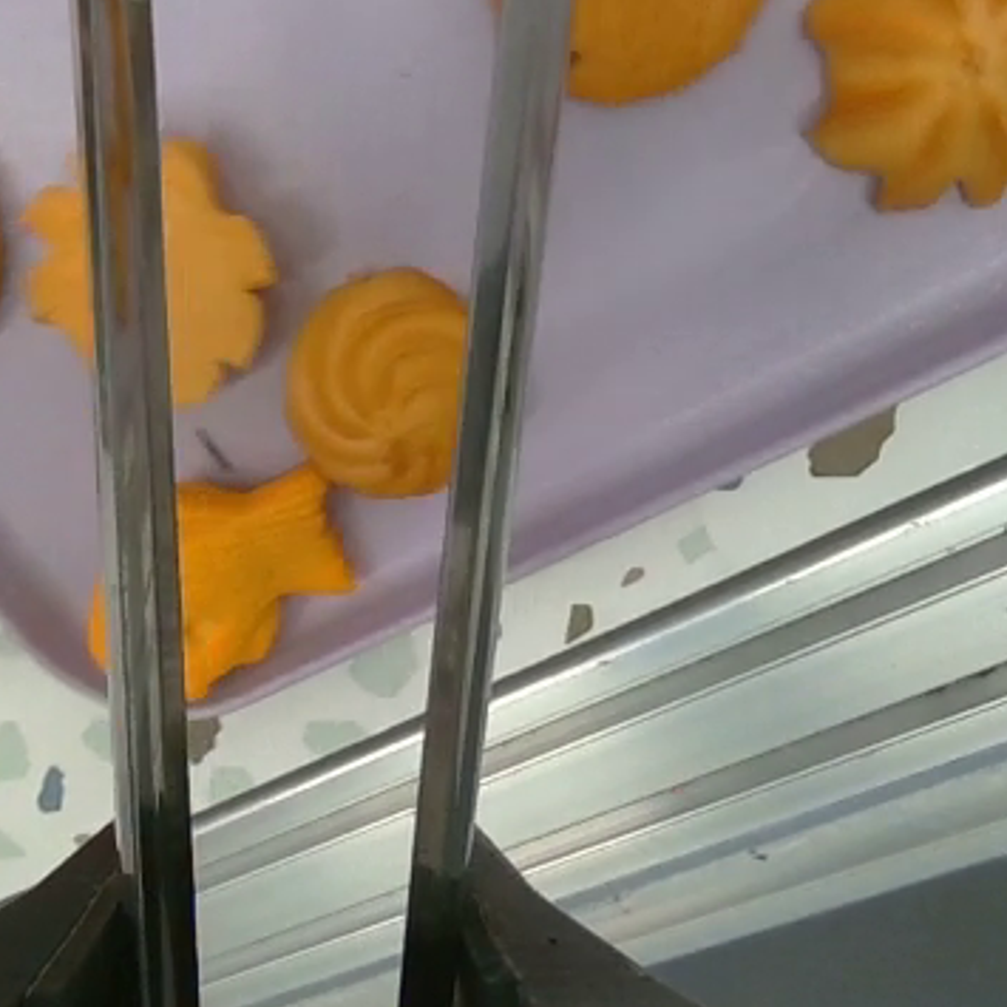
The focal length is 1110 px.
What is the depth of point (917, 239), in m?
0.177
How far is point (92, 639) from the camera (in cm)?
22.5
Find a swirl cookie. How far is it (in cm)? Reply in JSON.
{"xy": [378, 353], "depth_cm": 18.9}
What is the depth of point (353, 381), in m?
0.192
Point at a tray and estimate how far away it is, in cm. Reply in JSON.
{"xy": [736, 310], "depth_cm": 18.7}
